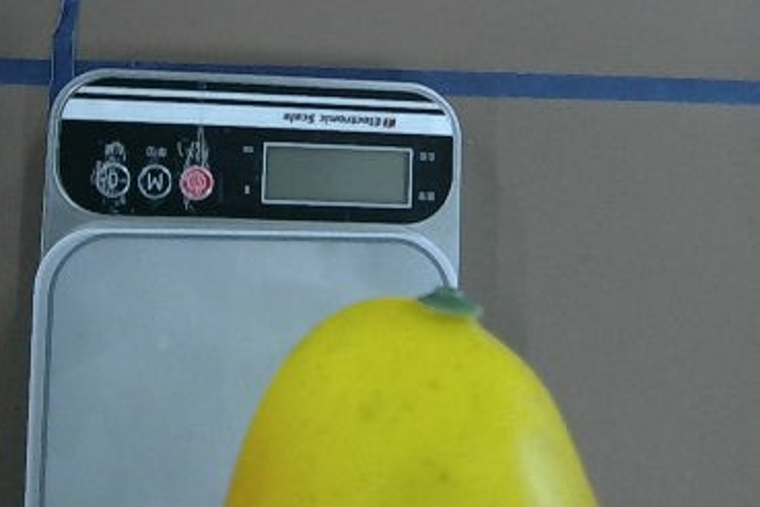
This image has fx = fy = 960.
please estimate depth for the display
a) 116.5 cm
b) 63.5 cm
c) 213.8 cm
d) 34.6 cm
d
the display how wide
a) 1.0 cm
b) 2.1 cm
b
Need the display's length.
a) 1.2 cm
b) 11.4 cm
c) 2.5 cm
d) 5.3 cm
d
